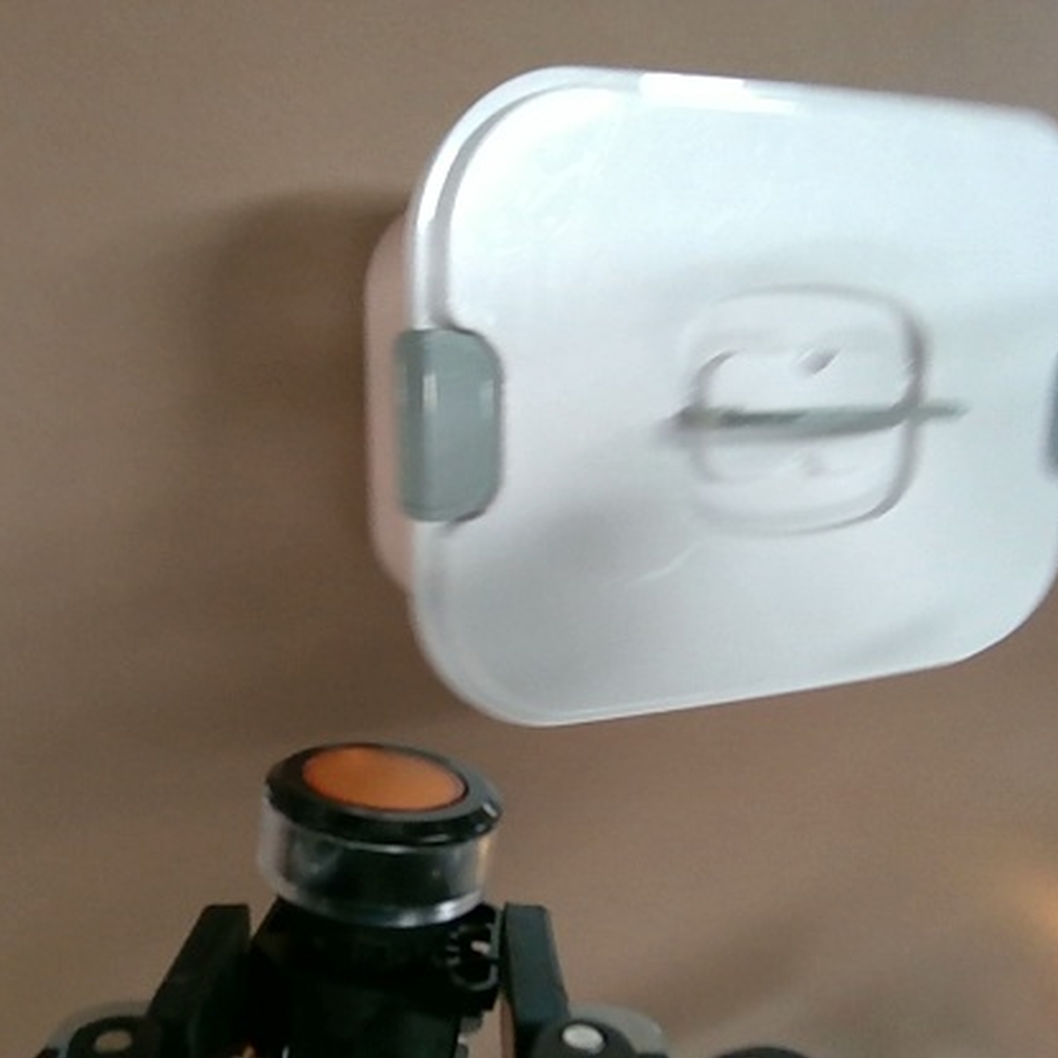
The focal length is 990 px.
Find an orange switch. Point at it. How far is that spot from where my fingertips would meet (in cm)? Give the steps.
Where the fingertips would meet: pixel (370, 994), depth ≈ 16.4 cm
Orange switch: pixel (375, 830), depth ≈ 13.6 cm
Forward = object depth − fingertip depth = 13.6 − 16.4 = -2.8 cm
Right of the fingertips ≈ 0.2 cm
Down from the fingertips ≈ -3.4 cm
Straight-line distance = √(forward² + right² + down²) = √((-2.8)² + 0.2² + (-3.4)²) = 4.4 cm
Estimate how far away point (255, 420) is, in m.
0.470
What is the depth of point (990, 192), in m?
0.402
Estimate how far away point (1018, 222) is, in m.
0.410
